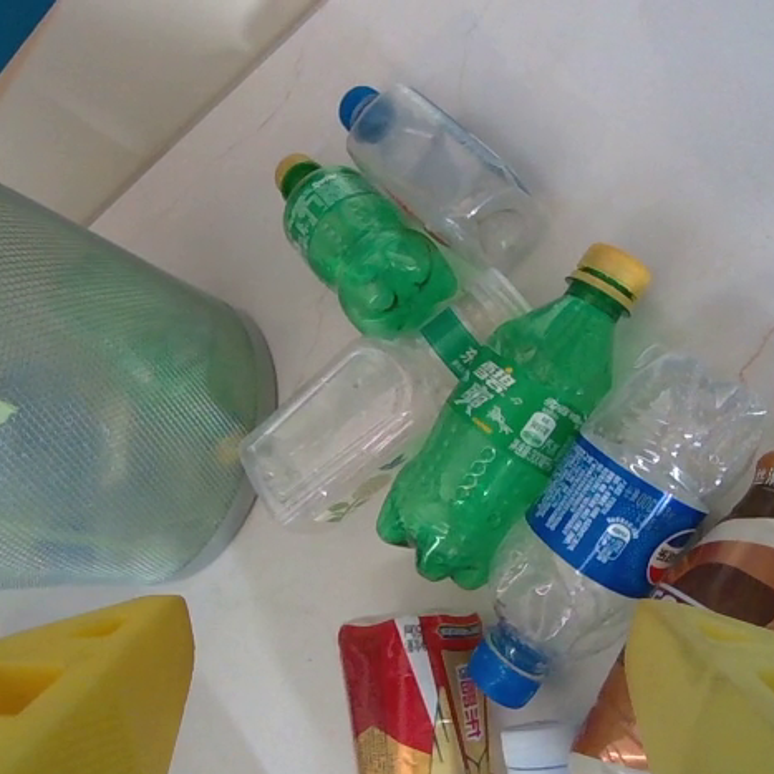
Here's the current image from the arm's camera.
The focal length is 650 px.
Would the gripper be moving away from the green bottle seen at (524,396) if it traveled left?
Yes

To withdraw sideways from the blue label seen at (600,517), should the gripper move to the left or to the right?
Left

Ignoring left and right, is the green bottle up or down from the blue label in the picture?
Up

